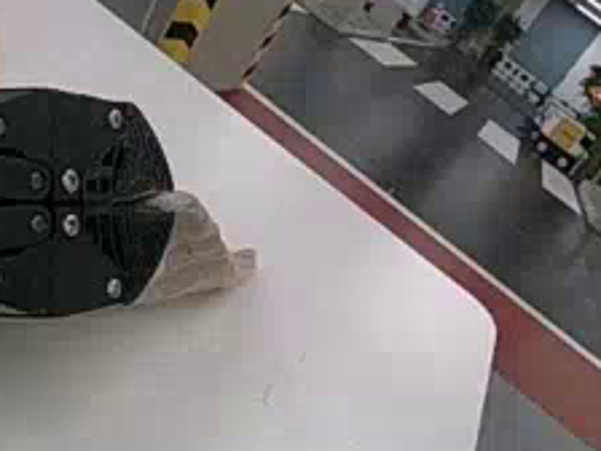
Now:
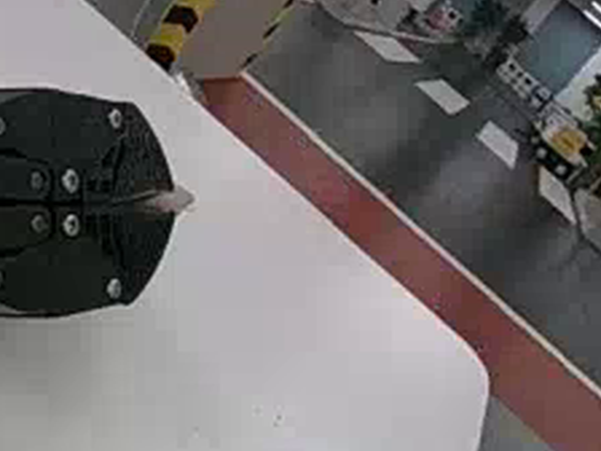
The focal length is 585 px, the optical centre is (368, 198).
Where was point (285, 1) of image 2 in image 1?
[280, 11]
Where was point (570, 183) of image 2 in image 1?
[573, 175]
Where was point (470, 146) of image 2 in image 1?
[472, 144]
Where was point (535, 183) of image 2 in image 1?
[538, 177]
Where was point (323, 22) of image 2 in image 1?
[318, 31]
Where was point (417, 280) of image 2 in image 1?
hidden
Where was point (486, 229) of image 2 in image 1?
[493, 224]
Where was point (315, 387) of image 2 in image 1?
[339, 325]
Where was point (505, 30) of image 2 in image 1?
[499, 29]
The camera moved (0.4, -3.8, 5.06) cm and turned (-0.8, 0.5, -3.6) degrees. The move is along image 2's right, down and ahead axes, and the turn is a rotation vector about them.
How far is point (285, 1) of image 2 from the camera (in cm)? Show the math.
In image 1: (280, 11)
Lens distortion: small
With the camera's turn undone = (280, 11) rotated by (0.8, -0.5, 3.6) degrees = (287, -4)
Shift in y = -4 - 1 = -5 px, too small to triangulate
Depth by eye: about 288.0 cm
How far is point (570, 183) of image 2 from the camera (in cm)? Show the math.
In image 1: (573, 175)
Lens distortion: small
With the camera's turn undone = (573, 175) rotated by (0.8, -0.5, 3.6) degrees = (569, 180)
Shift in y = 180 - 183 = -3 px, too small to triangulate
Depth by eye: about 856.2 cm
